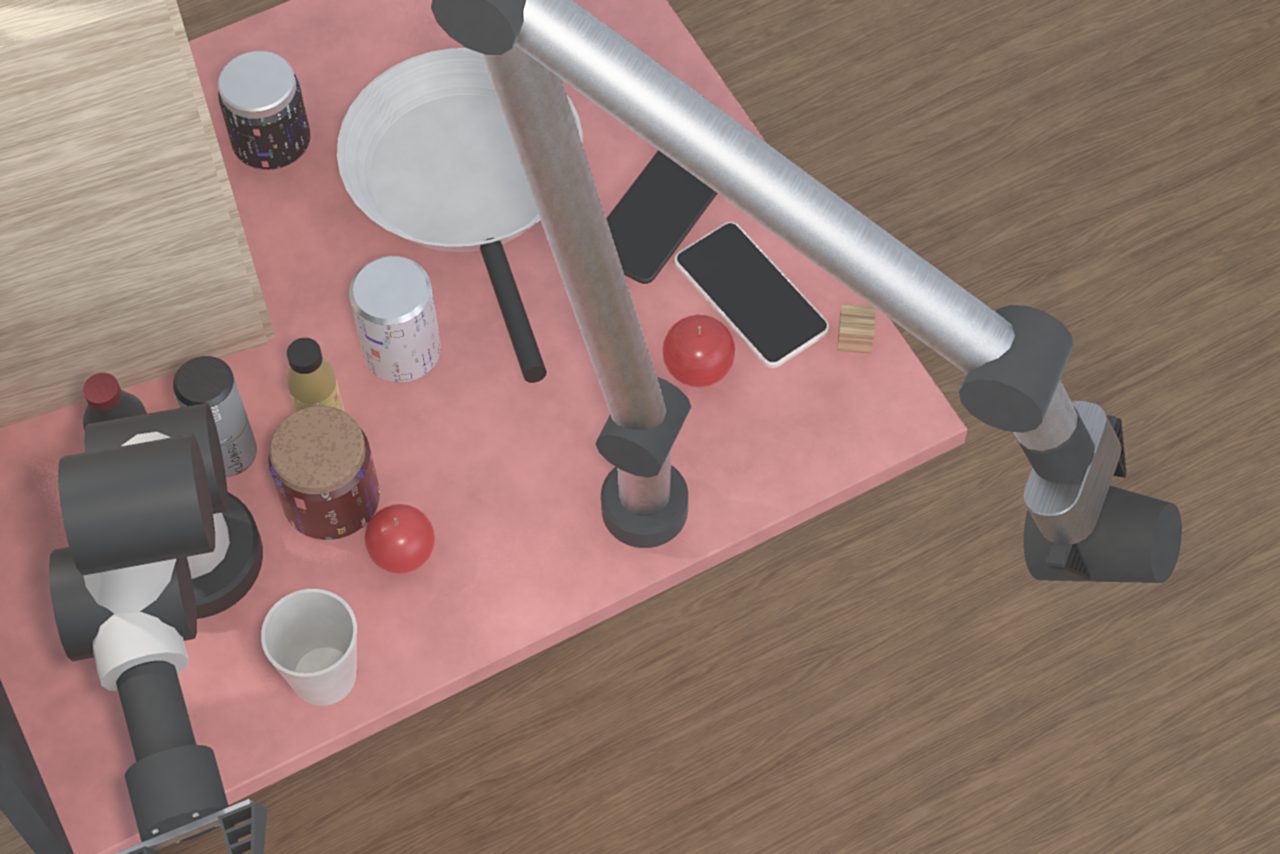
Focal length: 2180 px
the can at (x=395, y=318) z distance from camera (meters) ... 1.95
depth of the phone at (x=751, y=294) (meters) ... 2.08
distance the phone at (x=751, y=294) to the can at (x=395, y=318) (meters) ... 0.35
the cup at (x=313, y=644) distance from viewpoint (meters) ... 1.90
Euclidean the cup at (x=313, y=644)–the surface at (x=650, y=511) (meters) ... 0.32
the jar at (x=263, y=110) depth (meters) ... 2.08
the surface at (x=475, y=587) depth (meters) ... 1.94
